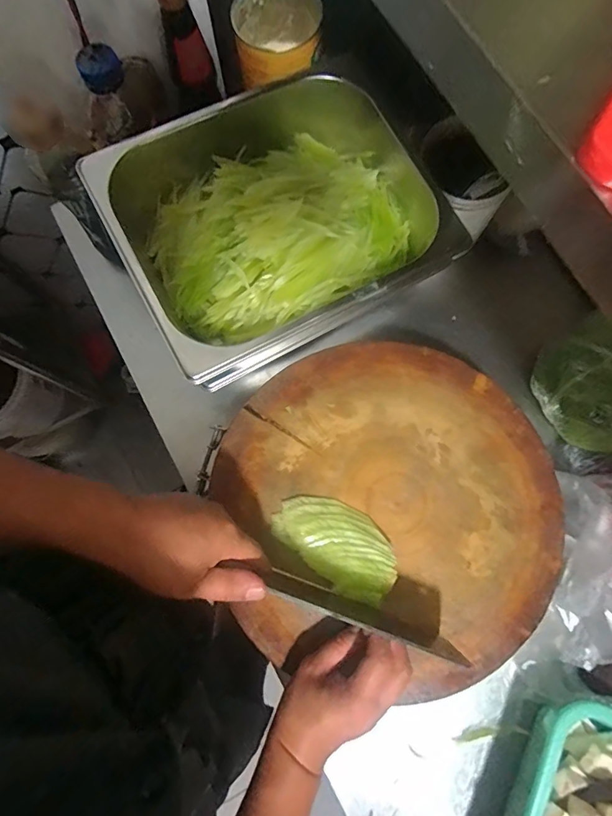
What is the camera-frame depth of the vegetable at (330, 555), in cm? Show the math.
Opposite edges: (286, 498), (387, 595)
Real span across the line of sight ≈ 14.3 cm
Span in pixels = √((387 − 286)² + (595 − 498)²) = 140 px
Focal length ≈ 440 px
Depth = focal length × real span ÷ span in pixels = 440 × 14.3 ÷ 140 = 44.9 cm
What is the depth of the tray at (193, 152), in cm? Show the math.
Opposite edges: (133, 283), (404, 144)
Real span across the line of sight ≈ 33.8 cm
Span in pixels = √((404 − 133)² + (283 − 144)²) = 305 px
Depth = focal length × real span ÷ span in pixels = 440 × 33.8 ÷ 305 = 48.8 cm
